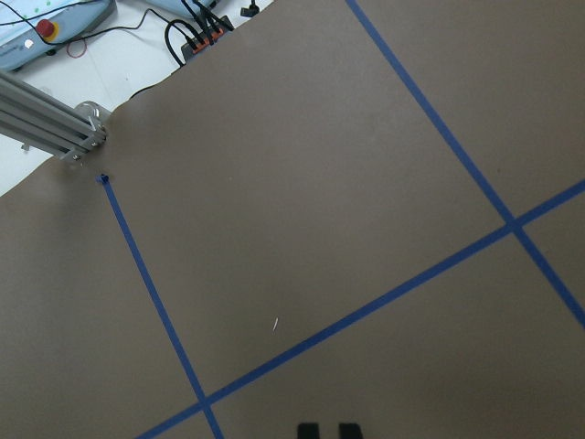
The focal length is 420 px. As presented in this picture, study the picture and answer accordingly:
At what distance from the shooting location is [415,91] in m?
0.48

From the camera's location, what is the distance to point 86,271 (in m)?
0.56

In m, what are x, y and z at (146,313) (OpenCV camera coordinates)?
(-0.183, 0.118, 0.526)

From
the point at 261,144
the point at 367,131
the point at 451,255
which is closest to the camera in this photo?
the point at 451,255

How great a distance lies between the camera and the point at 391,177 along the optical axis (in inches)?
18.70

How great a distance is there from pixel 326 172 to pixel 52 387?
44.6 centimetres

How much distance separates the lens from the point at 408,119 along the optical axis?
0.48m

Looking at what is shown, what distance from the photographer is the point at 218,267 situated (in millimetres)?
512

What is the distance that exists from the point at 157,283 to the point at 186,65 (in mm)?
295

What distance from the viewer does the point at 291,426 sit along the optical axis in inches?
17.98

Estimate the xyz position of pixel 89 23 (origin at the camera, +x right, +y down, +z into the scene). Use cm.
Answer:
(-35.8, -34.1, 73.8)

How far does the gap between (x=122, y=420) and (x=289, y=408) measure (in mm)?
212

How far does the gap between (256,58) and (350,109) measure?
14.7 cm

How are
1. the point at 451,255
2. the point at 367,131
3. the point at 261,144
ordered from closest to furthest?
1. the point at 451,255
2. the point at 367,131
3. the point at 261,144

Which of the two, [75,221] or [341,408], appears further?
[75,221]

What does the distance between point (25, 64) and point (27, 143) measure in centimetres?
38.0

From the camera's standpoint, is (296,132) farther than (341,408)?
Yes

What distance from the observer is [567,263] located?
0.41 metres

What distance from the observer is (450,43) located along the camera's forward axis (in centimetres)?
48.4

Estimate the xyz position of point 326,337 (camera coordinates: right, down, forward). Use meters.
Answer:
(0.036, 0.131, 0.463)

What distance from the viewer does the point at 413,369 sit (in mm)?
435

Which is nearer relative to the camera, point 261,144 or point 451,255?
point 451,255

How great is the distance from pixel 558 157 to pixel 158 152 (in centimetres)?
47.1
